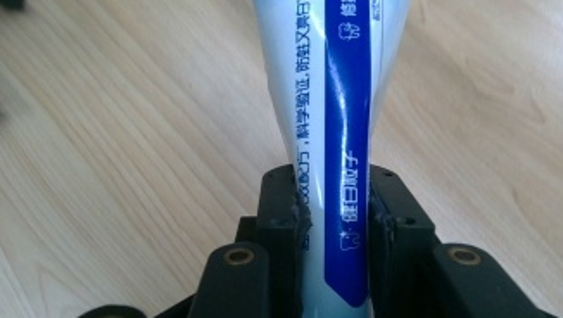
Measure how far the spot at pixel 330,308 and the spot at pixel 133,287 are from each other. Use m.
0.164
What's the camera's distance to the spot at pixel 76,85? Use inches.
10.1
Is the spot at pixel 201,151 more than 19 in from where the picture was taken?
no
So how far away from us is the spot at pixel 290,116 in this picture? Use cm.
8.8
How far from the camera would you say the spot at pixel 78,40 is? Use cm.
26.8
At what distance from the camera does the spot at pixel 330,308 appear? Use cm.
8.2
